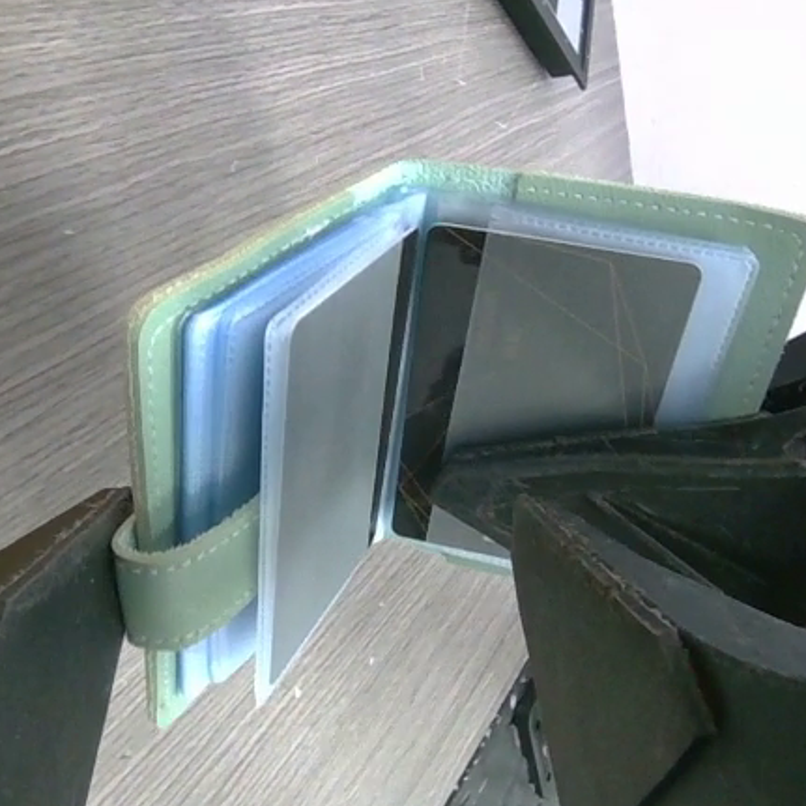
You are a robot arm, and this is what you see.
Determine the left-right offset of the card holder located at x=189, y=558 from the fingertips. About 0.020 metres to the left, I think.
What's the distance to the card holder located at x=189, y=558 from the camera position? The card holder located at x=189, y=558 sits about 0.126 metres away.
